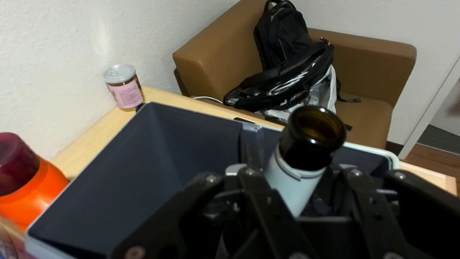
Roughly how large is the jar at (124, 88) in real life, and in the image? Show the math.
Actual size ≈ 13.5 cm
Opposite edges: (116, 64), (132, 110)
Size in the image = sqrt((132 - 116)^2 + (110 - 64)^2) = 49 px
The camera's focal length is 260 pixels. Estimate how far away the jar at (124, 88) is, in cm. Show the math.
Depth = focal length * actual size / size in the image = 260 * 13.5 / 49 = 71.6 cm
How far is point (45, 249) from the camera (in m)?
0.16
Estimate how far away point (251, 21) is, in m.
1.03
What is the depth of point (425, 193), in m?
0.11
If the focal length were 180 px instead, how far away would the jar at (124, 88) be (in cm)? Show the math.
Depth = focal length * actual size / size in the image = 180 * 13.5 / 49 = 49.6 cm
